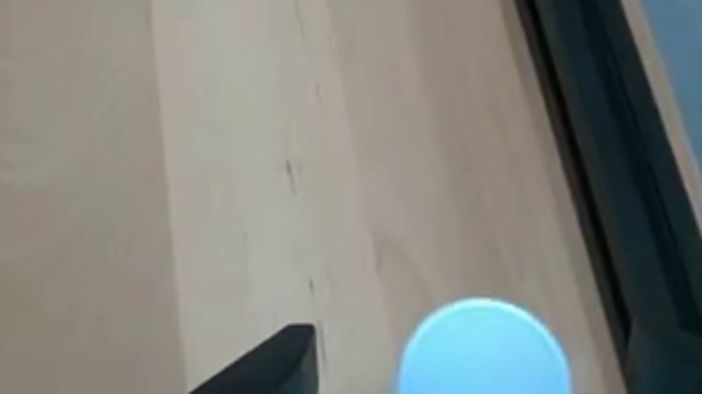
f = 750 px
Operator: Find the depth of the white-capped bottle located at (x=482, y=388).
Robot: About 10.8 centimeters
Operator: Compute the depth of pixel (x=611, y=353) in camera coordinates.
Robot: About 16.9 centimeters
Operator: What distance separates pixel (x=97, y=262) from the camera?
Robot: About 17.8 centimeters
